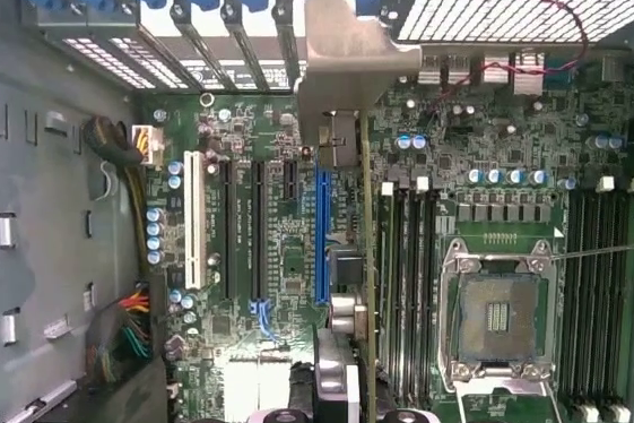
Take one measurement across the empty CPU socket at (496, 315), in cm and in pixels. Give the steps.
Physical size ~ 8.7 cm
Edge pixels: (494, 386), (499, 252)
Apparent size = sqrt((499 - 494)**2 + (386 - 252)**2) = 134 px
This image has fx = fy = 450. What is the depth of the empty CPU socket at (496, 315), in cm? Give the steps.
Distance = focal length * physical size / apparent size = 450 * 8.7 / 134 = 29.2 cm
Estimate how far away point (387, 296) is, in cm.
29.1
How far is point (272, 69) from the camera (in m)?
0.239
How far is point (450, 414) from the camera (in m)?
0.297
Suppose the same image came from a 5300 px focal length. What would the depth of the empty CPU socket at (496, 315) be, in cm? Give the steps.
Distance = focal length * physical size / apparent size = 5300 * 8.7 / 134 = 344.1 cm
